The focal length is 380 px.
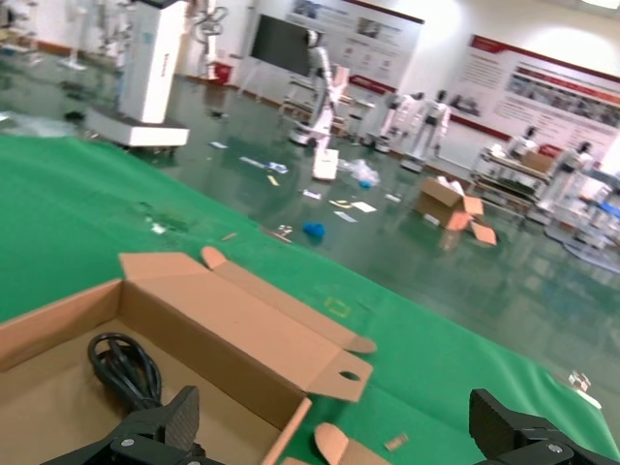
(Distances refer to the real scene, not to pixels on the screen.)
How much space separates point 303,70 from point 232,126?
2.12m

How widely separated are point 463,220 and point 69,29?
18.064ft

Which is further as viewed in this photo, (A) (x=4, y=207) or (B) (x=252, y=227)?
(B) (x=252, y=227)

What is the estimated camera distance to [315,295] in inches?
24.74

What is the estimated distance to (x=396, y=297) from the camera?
722 mm

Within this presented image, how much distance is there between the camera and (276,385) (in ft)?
1.21

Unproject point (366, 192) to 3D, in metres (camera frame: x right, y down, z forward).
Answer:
(0.643, -0.504, 4.486)

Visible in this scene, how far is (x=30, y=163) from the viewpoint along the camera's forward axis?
701 millimetres

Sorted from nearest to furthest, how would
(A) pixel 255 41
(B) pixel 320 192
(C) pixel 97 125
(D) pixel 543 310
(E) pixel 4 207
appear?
1. (E) pixel 4 207
2. (C) pixel 97 125
3. (D) pixel 543 310
4. (B) pixel 320 192
5. (A) pixel 255 41

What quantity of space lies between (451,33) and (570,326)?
16.332ft

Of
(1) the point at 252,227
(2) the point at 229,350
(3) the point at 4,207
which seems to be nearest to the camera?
(2) the point at 229,350

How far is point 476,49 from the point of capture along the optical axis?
5.92m

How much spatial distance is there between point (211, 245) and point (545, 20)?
6.92 m

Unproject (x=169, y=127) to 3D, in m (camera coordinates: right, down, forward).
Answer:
(-1.157, -0.871, 3.057)

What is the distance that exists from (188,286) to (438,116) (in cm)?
642.3

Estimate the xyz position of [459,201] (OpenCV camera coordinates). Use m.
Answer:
(1.559, -0.350, 4.002)

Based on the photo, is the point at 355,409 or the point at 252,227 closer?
the point at 355,409

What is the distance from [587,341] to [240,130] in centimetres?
444.7

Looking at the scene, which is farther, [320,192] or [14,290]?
[320,192]

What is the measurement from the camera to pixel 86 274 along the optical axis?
18.89 inches

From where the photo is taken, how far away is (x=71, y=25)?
191.99 inches

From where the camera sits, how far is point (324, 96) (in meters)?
5.42

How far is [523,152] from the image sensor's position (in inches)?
231.86
